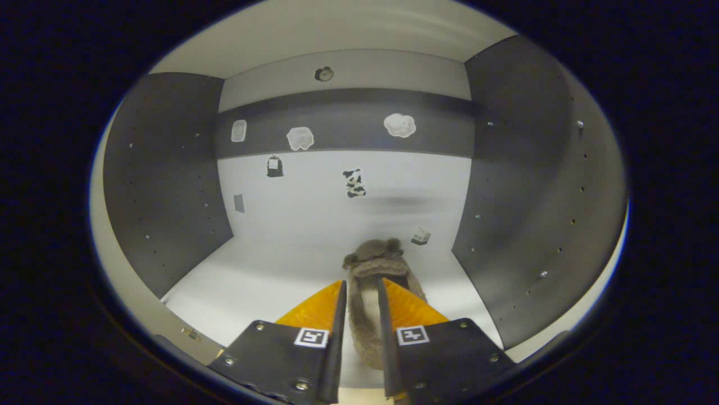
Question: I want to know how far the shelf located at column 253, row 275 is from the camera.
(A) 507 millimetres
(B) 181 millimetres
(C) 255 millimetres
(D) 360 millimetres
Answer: (C)

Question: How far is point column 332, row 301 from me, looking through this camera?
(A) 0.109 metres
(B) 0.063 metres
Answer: (A)

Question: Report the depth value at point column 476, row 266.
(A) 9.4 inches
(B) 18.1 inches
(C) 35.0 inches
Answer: (A)

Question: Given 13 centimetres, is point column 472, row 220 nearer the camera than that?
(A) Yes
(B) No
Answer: (B)

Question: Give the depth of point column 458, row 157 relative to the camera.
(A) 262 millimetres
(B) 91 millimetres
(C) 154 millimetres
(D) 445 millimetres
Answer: (A)

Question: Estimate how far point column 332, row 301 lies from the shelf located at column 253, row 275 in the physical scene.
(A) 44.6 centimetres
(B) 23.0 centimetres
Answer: (B)

